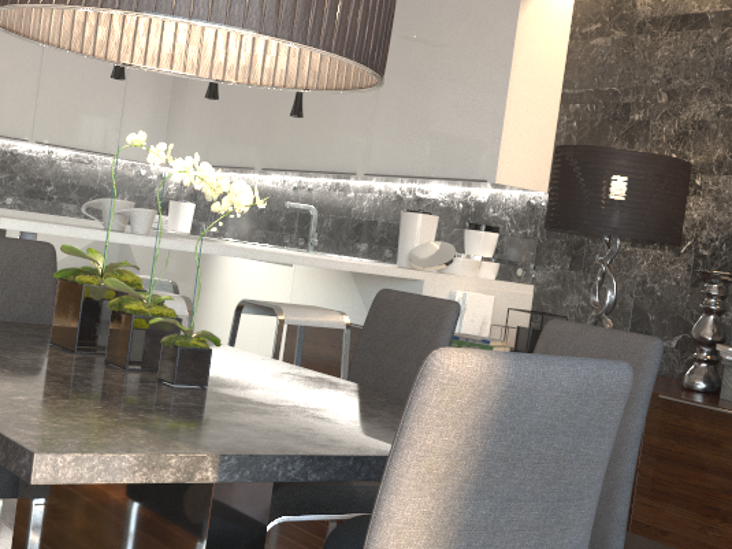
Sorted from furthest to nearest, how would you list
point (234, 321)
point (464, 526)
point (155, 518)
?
point (234, 321) → point (155, 518) → point (464, 526)

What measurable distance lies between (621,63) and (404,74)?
4.27 ft

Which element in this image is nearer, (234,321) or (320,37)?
(320,37)

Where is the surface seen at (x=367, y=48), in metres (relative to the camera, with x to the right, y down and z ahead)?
(0.00, -0.43, 2.31)

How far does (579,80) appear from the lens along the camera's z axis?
5.91m

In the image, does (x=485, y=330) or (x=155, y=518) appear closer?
(x=155, y=518)

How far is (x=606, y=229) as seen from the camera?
4.91 metres

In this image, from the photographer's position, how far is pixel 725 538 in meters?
4.11

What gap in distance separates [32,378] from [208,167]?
25.3 inches

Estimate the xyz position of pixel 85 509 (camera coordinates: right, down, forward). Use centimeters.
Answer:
(-58, 48, 250)

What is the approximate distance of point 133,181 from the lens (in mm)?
9046

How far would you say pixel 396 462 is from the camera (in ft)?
4.82

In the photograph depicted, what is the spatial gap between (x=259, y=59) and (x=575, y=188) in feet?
9.03

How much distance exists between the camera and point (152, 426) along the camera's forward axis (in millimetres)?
1831

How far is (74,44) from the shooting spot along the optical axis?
264cm

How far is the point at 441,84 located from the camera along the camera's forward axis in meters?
6.23

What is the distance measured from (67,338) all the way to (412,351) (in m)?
0.95

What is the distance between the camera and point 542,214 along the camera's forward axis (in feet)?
19.7

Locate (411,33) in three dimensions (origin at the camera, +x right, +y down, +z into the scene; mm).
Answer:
(247, -1295, 6488)

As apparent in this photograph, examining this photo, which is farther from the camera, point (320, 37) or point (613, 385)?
point (320, 37)

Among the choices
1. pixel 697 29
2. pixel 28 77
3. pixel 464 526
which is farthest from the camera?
pixel 28 77

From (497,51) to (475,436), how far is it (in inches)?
181

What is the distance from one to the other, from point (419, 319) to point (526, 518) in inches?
65.1
